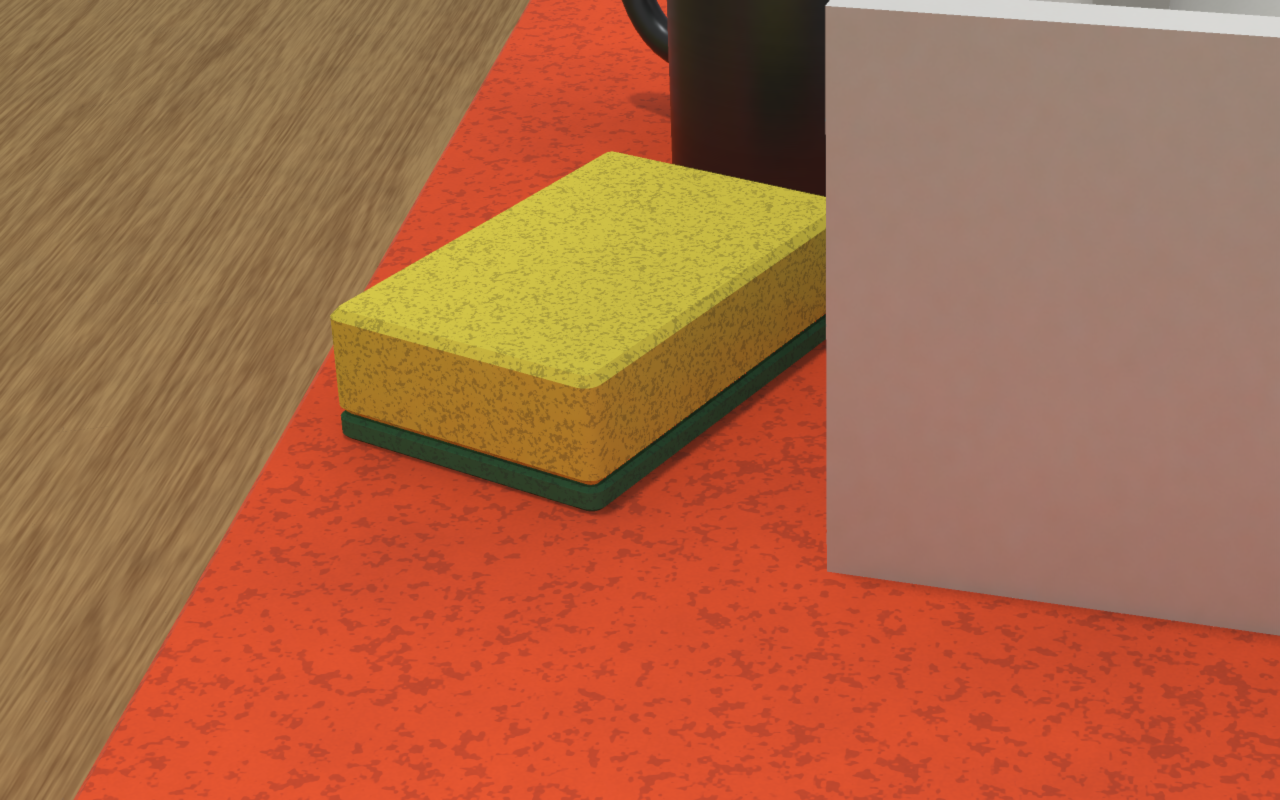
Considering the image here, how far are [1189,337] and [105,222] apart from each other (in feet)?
7.049

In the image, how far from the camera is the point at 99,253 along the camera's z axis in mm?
2421

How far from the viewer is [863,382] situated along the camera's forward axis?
18.74 inches

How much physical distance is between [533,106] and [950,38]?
32.0 centimetres

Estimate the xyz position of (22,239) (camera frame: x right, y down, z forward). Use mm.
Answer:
(-622, -162, 2460)

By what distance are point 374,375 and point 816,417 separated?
3.98 inches

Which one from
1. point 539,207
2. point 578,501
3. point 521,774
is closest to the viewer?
point 521,774

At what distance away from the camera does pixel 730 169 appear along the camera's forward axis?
669 millimetres

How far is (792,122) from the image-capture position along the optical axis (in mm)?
656

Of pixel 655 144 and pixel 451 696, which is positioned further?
pixel 655 144

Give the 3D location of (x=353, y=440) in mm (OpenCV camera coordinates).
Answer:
(-65, 9, 557)

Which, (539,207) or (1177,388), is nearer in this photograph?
(1177,388)

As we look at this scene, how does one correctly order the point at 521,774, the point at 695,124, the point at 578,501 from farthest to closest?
the point at 695,124, the point at 578,501, the point at 521,774

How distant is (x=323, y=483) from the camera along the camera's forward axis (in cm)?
53.9

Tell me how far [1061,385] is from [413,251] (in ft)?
0.780

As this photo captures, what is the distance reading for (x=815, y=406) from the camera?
22.17 inches

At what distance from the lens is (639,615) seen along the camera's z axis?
48.6 cm

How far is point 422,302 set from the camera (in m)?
0.545

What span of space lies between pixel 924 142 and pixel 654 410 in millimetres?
108

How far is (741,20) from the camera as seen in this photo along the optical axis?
25.48 inches

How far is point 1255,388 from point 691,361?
136mm

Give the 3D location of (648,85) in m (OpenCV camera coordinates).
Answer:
(0.003, -0.098, 0.758)
